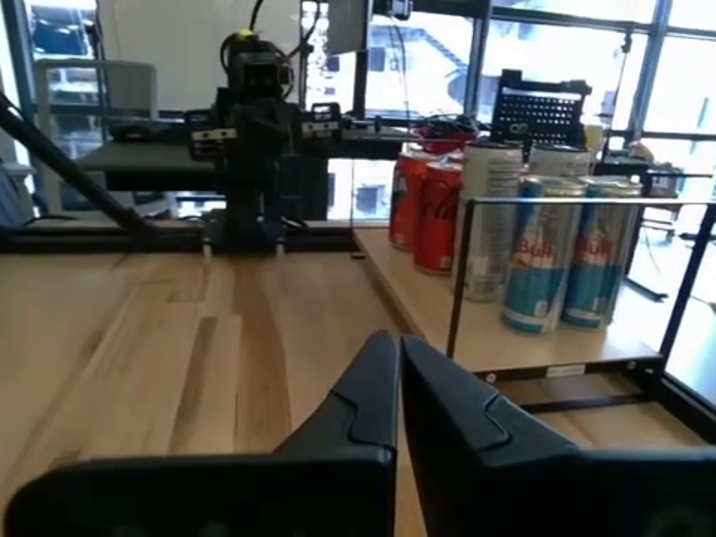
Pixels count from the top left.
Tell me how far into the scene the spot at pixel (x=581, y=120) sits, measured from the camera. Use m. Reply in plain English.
Relative to the camera, the spot at pixel (x=581, y=120) sits at a depth of 2.283 m.

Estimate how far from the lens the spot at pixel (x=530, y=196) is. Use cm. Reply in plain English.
The spot at pixel (x=530, y=196) sits 40.8 cm from the camera.

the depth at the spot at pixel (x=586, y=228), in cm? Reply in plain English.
The distance from the camera to the spot at pixel (x=586, y=228) is 42.4 cm.

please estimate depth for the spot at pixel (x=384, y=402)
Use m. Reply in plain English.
The spot at pixel (x=384, y=402) is at a depth of 0.071 m.

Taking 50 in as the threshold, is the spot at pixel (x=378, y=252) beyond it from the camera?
No.

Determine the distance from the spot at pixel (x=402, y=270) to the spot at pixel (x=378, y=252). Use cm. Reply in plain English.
Taking depth into account, the spot at pixel (x=402, y=270) and the spot at pixel (x=378, y=252) are 6.6 cm apart.

